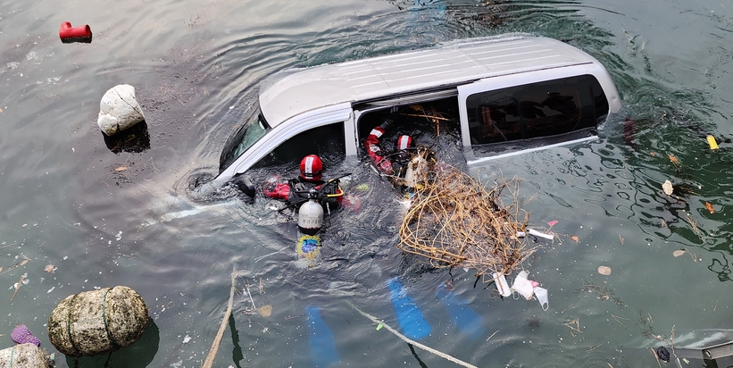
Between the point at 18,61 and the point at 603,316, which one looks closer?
the point at 603,316

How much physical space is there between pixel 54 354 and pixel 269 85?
4.53 meters

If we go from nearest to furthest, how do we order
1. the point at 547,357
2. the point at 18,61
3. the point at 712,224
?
1. the point at 547,357
2. the point at 712,224
3. the point at 18,61

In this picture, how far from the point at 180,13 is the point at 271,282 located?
26.6 feet

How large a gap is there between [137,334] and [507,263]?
14.1 ft

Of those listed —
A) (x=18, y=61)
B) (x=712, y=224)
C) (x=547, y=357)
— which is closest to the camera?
(x=547, y=357)

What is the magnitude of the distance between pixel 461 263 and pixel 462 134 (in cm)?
173

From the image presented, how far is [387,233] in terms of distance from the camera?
670 cm

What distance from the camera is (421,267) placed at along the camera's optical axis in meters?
6.46

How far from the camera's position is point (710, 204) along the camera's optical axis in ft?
23.1

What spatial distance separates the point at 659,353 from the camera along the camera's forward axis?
5552 mm

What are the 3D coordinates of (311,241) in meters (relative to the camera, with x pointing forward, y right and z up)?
(6.19, -0.65, -0.67)

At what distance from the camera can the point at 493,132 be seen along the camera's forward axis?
6.93 m

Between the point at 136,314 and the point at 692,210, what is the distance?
7.15 meters

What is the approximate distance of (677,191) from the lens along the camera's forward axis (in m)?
7.22

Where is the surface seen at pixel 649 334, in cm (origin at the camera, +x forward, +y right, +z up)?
(574, 314, -167)

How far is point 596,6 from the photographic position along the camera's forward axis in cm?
1114

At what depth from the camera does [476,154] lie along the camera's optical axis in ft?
23.0

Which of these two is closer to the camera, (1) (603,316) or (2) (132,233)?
(1) (603,316)

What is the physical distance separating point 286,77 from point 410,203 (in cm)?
261

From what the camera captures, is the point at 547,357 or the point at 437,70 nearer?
the point at 547,357

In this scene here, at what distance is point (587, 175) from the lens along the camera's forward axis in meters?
7.34

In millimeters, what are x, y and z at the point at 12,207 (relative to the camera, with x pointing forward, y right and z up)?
(7946, -5243, -346)
